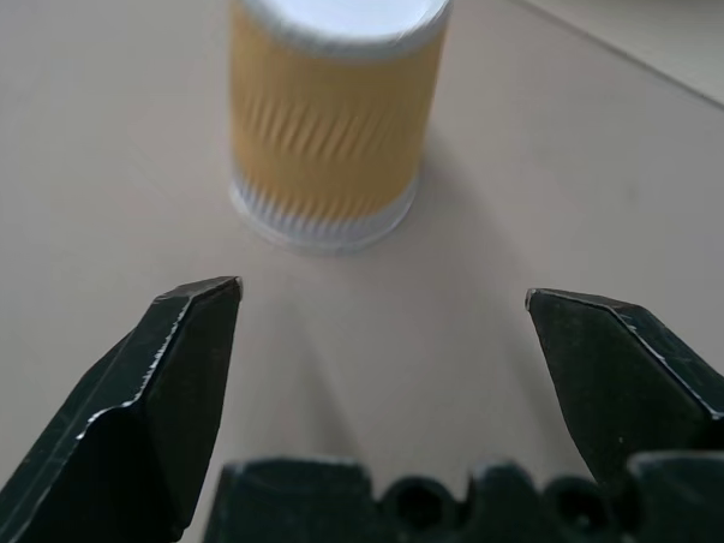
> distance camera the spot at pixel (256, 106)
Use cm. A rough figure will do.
13 centimeters
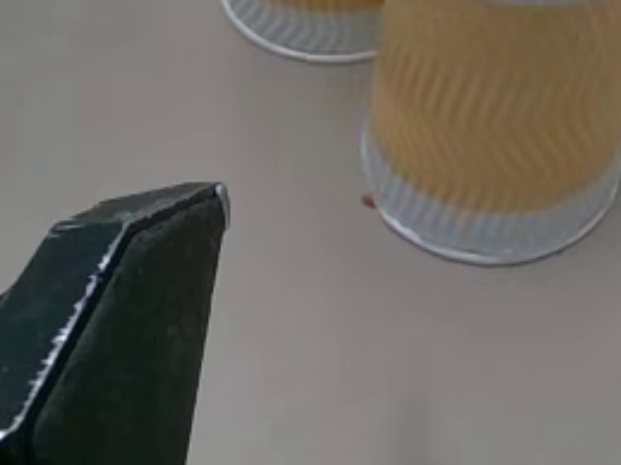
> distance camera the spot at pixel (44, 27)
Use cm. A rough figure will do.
29 centimeters
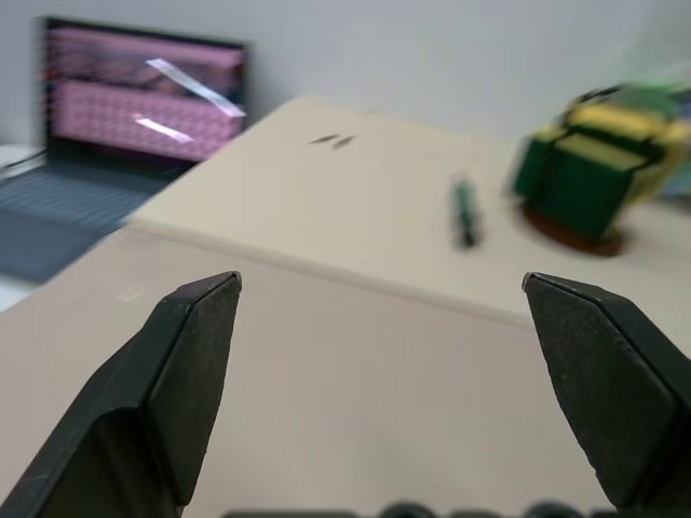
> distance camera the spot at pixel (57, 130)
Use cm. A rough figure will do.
68 centimeters
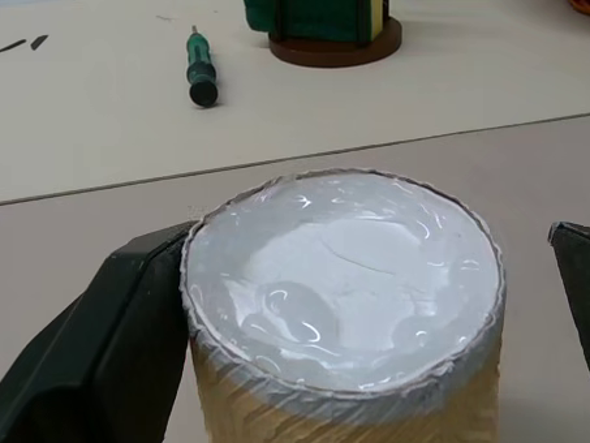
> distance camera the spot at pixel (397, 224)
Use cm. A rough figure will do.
9 centimeters
